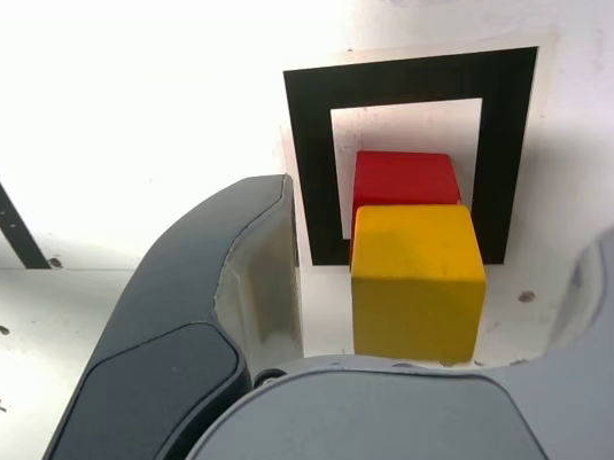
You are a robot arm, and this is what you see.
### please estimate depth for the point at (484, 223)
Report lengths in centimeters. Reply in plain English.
The estimated depth of the point at (484, 223) from the camera is 21.6 centimeters.

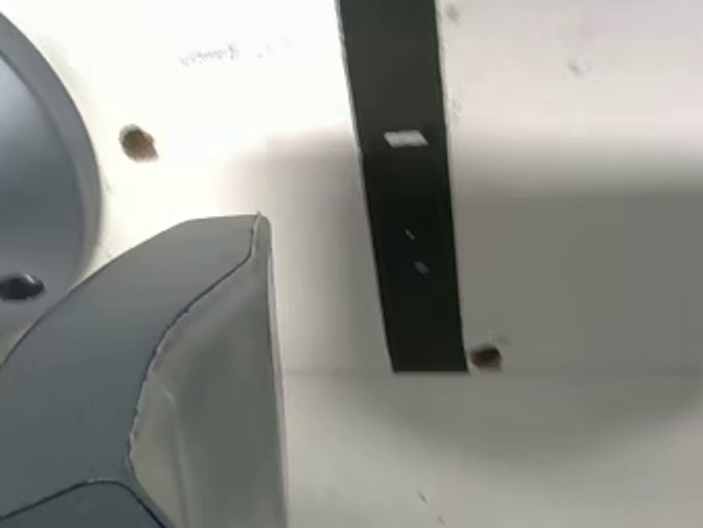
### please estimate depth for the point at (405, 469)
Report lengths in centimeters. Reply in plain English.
The estimated depth of the point at (405, 469) from the camera is 24.1 centimeters.

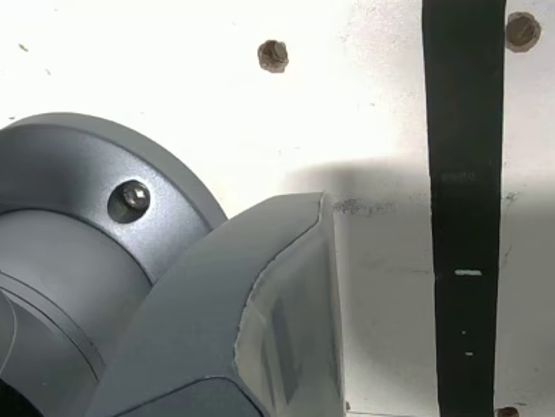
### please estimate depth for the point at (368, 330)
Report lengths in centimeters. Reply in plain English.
The estimated depth of the point at (368, 330) from the camera is 19.2 centimeters.

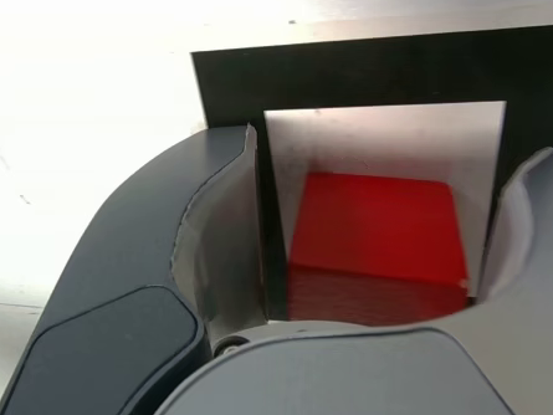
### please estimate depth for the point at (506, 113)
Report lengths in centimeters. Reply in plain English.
The estimated depth of the point at (506, 113) from the camera is 12.4 centimeters.

